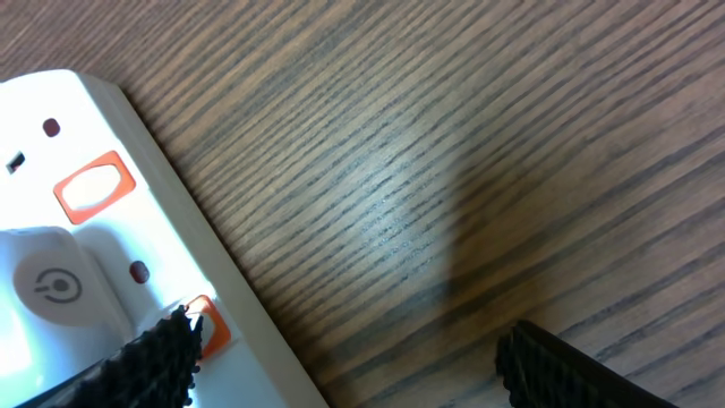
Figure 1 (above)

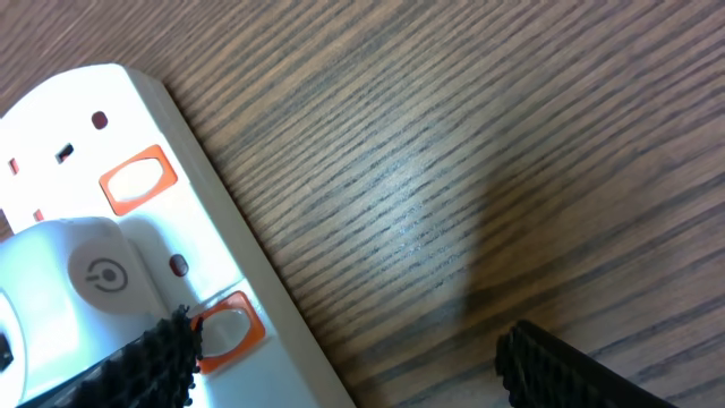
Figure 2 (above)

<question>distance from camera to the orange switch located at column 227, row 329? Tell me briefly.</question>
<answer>Looks like 107mm.</answer>
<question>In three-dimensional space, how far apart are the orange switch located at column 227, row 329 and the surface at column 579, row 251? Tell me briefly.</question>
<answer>Approximately 104mm.</answer>
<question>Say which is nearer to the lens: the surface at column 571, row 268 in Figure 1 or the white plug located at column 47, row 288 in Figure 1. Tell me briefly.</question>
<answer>The white plug located at column 47, row 288 in Figure 1, I think.</answer>
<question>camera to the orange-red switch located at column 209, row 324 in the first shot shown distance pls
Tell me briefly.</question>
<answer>About 106mm from the camera.</answer>
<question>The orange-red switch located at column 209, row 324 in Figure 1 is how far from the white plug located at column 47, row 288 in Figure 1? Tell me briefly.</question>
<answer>Looks like 39mm.</answer>
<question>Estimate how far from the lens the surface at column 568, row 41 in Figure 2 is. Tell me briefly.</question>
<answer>Roughly 106mm from the viewpoint.</answer>
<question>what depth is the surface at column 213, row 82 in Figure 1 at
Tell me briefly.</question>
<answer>Close to 132mm.</answer>
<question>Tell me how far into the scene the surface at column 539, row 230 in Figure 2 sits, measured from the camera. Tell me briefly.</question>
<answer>Roughly 108mm from the viewpoint.</answer>
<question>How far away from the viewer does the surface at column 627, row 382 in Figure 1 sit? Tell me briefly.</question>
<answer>The camera is 62mm from the surface at column 627, row 382 in Figure 1.</answer>
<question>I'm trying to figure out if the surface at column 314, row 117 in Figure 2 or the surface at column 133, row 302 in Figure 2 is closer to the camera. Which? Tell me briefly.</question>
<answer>The nearer one is the surface at column 133, row 302 in Figure 2.</answer>
